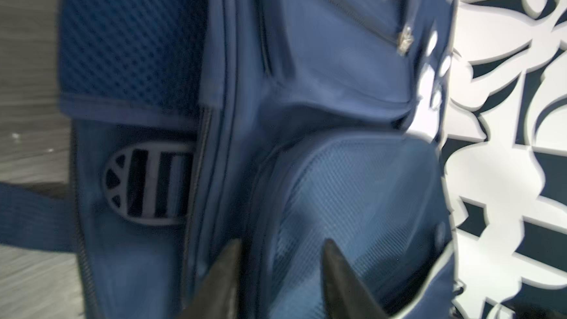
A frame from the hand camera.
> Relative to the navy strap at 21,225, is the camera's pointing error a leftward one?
no
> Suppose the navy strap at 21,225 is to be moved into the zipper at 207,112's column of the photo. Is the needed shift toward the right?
yes
